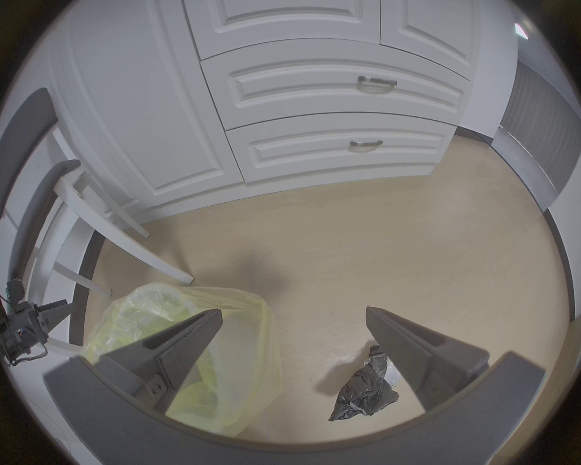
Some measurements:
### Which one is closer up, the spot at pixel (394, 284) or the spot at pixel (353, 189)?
spot at pixel (394, 284)

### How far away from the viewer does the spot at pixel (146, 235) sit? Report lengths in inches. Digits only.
21.0

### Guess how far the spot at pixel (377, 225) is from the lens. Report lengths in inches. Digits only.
17.9

